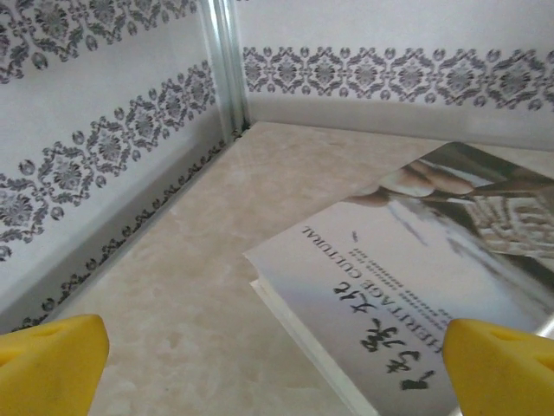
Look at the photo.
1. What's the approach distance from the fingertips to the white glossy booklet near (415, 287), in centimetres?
11.9 centimetres
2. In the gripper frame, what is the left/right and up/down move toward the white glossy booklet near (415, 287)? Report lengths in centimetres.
9.8 centimetres right and 7.8 centimetres down
